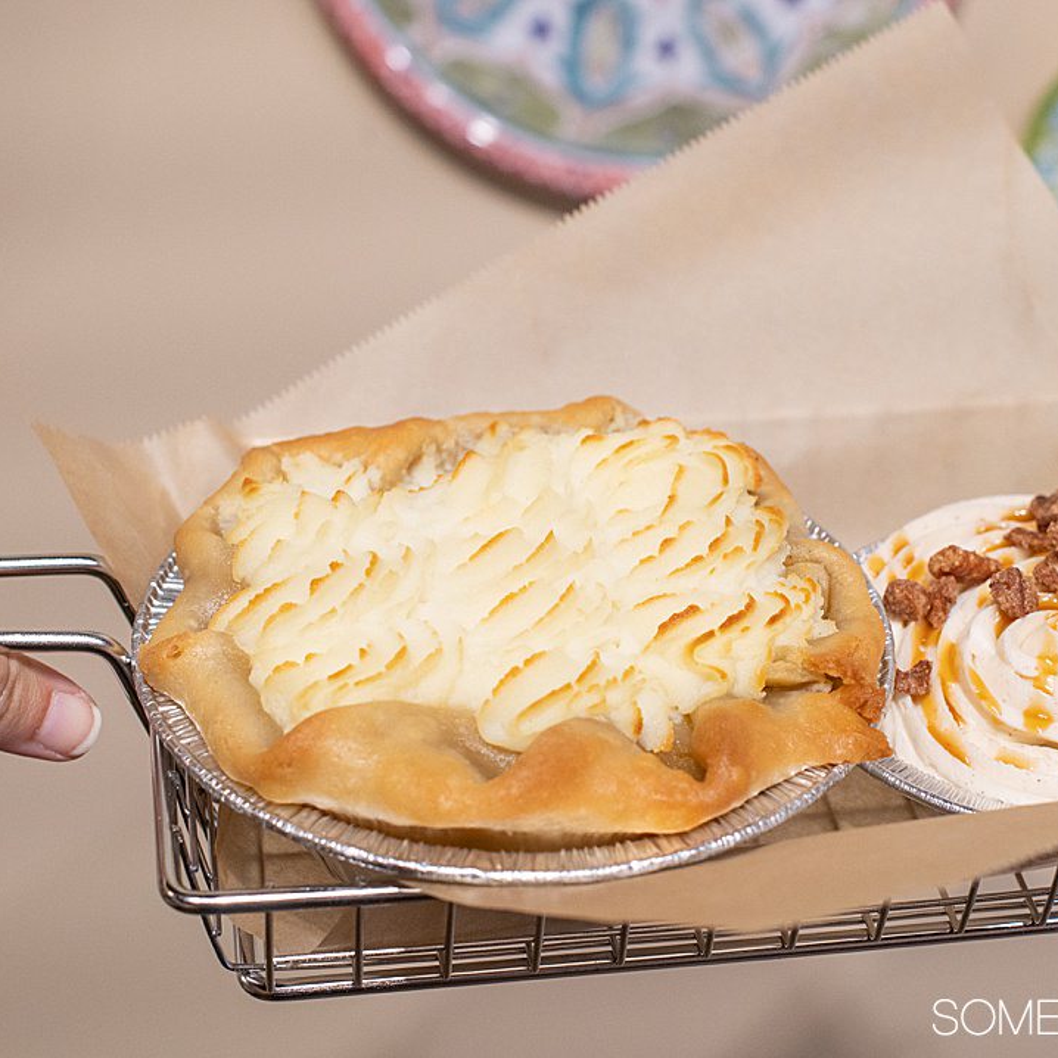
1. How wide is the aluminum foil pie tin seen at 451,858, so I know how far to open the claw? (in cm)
About 11.9 cm
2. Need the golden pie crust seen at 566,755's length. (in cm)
About 13.7 cm
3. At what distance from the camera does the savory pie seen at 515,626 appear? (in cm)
About 47.6 cm
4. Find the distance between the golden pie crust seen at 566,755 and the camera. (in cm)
About 43.9 cm
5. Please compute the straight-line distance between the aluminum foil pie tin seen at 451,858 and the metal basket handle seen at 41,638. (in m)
About 0.091 m
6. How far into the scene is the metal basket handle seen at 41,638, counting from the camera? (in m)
About 0.453 m
